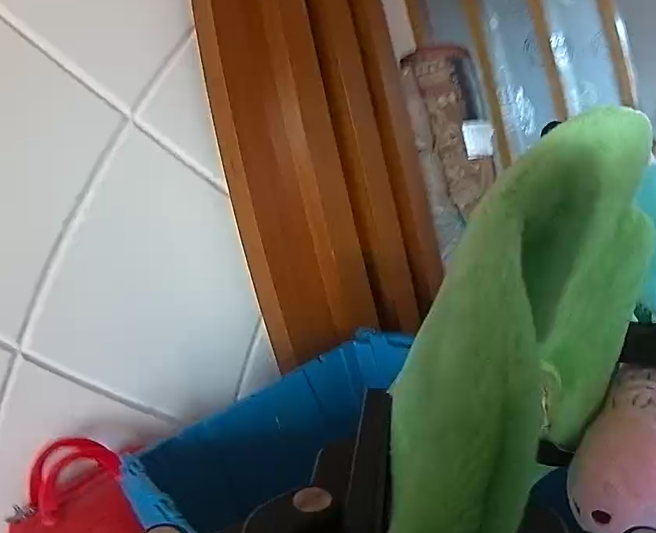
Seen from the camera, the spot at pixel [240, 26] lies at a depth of 78 cm.
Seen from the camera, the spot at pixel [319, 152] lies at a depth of 86 cm.
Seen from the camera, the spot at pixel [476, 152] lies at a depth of 122 cm.
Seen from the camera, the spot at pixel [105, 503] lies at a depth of 54 cm.
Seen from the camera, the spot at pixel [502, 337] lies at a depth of 8 cm.
